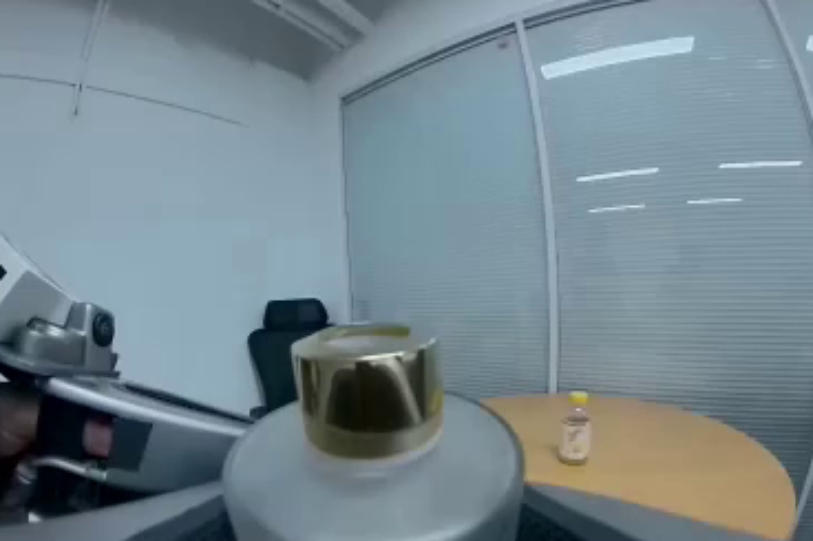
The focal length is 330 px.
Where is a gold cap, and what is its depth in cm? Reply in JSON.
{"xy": [370, 380], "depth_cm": 6.0}
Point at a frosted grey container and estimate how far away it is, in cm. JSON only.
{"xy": [376, 495], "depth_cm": 5.9}
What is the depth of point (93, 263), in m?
1.16
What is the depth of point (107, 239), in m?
1.20
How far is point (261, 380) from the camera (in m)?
1.66
